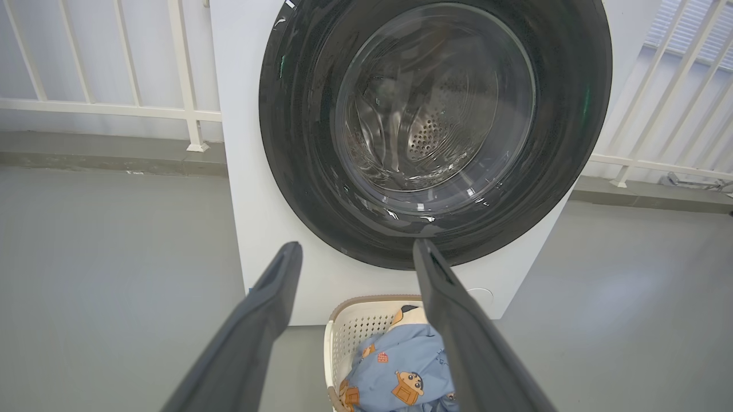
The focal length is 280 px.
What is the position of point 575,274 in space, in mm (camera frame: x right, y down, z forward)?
(658, 228, 871)

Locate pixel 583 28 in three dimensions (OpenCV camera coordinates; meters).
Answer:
(0.263, -0.210, 0.325)

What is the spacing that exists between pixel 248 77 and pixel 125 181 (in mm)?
1029

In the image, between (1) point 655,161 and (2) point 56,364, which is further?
(1) point 655,161

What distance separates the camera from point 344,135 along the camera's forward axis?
413mm

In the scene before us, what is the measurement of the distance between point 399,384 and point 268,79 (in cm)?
47.5

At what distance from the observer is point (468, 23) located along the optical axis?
340 mm

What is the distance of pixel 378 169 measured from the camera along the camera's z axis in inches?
18.40

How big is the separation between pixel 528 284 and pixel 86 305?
3.568ft

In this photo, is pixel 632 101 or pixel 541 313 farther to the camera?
pixel 632 101

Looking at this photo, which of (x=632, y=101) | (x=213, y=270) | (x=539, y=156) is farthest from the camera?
(x=632, y=101)

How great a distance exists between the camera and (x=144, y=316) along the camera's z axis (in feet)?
1.89

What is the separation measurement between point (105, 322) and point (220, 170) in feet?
2.10

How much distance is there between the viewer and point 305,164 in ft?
1.27

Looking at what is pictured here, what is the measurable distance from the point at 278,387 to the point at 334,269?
22.6cm

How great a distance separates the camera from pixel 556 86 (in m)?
0.37

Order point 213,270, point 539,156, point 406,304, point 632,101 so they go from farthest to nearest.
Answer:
point 632,101 > point 213,270 > point 406,304 > point 539,156

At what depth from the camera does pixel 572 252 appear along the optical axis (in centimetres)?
97.9

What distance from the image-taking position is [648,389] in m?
0.55

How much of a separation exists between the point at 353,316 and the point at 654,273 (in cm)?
109.2

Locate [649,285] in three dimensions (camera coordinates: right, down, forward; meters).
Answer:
(0.907, 0.266, 0.863)

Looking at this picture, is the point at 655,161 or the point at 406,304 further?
the point at 655,161

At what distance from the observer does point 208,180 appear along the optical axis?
3.543 ft
